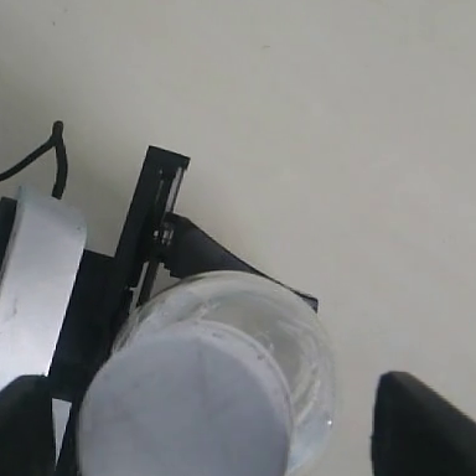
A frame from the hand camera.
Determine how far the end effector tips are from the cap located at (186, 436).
16 millimetres
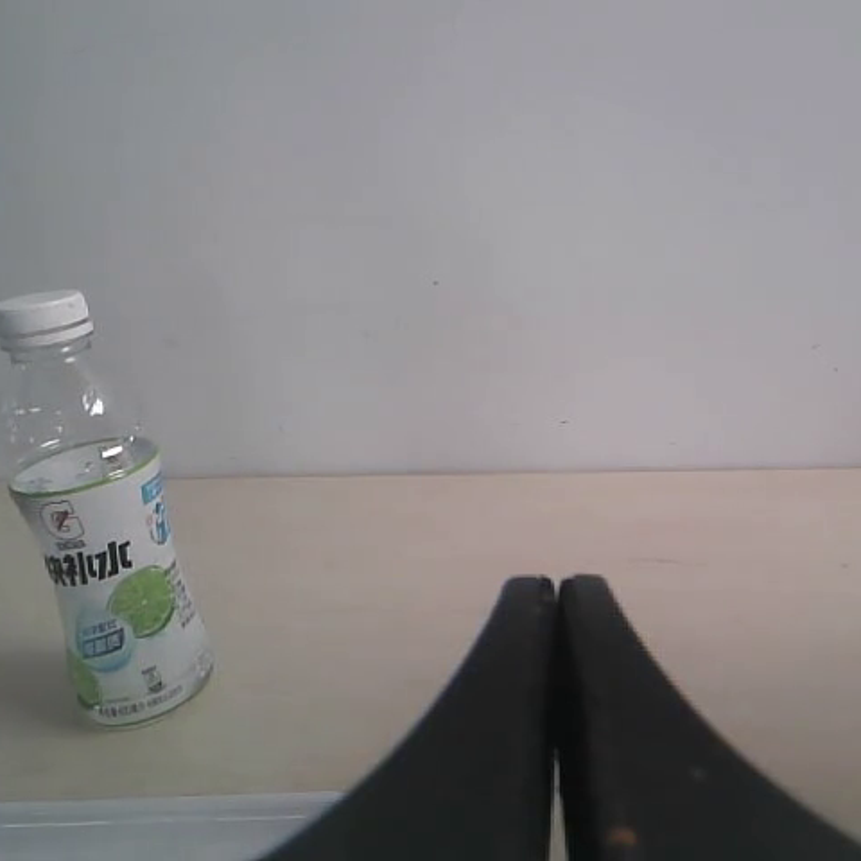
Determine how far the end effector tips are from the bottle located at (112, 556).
366 millimetres
